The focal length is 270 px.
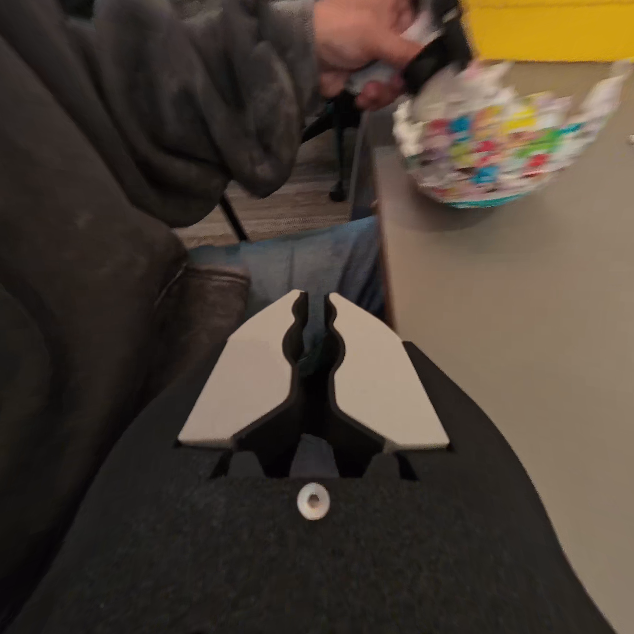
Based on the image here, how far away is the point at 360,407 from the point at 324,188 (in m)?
1.37

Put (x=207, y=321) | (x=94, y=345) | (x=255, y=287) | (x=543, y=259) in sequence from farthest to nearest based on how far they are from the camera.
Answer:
(x=255, y=287) > (x=207, y=321) > (x=543, y=259) > (x=94, y=345)

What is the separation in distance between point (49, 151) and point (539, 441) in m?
0.36

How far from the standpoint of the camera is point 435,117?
15.5cm

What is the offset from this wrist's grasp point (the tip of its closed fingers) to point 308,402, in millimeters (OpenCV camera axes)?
(-7, 86, 92)

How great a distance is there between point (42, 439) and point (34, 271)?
0.10 m

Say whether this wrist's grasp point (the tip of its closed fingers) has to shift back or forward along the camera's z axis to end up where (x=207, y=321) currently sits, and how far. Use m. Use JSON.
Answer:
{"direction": "forward", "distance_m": 0.119}

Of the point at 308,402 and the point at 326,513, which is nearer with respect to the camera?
the point at 326,513

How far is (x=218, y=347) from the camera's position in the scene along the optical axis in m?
0.09

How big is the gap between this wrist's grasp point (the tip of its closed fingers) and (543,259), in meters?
0.19

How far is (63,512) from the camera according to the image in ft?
0.50

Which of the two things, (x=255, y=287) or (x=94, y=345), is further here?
(x=255, y=287)

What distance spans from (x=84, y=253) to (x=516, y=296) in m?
0.31

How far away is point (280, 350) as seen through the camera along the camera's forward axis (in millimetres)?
90

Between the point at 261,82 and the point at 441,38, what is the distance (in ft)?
0.50

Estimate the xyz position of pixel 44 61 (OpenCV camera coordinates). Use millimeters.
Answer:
(-202, -189, 196)

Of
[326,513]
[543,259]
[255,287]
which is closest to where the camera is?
[326,513]

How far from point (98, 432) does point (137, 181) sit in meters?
0.24

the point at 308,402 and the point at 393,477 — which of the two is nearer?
the point at 393,477

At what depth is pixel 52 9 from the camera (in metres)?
0.21

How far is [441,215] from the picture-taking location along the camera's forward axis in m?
0.24

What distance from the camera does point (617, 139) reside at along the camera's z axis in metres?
0.26

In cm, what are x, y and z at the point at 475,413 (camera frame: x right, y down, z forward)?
(4.2, 2.5, 7.0)

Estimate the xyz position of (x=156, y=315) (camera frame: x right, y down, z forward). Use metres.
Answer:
(-0.142, -0.002, 0.236)

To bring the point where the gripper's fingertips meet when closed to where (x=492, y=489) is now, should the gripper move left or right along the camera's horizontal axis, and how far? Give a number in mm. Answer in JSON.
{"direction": "right", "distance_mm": 37}

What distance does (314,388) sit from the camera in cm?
24.7

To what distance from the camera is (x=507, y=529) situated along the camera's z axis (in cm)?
4.9
